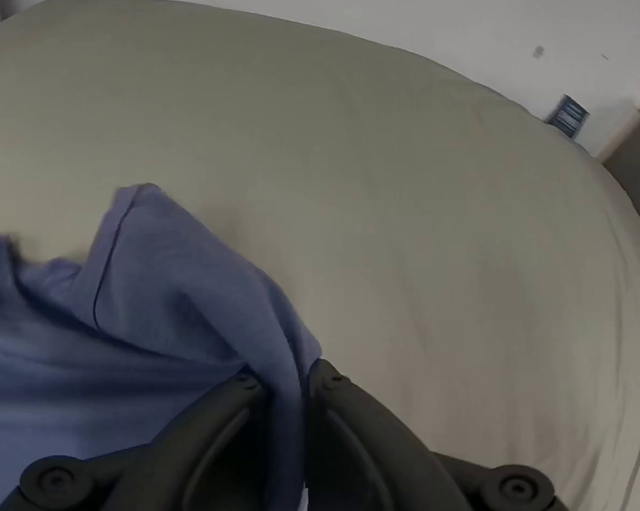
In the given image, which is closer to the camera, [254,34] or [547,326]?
[547,326]

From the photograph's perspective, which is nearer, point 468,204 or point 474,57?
point 468,204

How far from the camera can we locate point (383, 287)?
0.25 metres

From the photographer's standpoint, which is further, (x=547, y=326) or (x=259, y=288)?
(x=547, y=326)

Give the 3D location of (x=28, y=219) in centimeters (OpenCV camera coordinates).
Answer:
(-24.1, -2.6, 17.7)

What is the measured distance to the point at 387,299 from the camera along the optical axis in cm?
24.9

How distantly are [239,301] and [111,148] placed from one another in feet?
0.77

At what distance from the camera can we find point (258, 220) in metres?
0.25

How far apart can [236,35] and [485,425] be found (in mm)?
640

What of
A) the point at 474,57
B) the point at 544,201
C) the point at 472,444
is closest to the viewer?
the point at 472,444

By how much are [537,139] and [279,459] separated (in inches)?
33.56

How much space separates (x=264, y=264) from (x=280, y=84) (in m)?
0.28

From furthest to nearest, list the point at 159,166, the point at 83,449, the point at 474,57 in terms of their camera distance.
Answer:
the point at 474,57 > the point at 159,166 > the point at 83,449

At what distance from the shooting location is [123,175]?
8.95 inches

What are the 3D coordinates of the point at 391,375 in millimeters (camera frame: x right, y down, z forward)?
(54, 90, 217)

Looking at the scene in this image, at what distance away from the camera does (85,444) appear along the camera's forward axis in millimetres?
123

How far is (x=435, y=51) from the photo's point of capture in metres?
0.68

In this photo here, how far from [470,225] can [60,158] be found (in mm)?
444

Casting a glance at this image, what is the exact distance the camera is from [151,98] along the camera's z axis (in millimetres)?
287

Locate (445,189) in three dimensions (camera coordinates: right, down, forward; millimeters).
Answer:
(156, -80, 355)

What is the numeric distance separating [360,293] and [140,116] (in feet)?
0.94

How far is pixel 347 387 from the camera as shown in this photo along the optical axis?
9.1 centimetres

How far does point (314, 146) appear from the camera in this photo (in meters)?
0.32
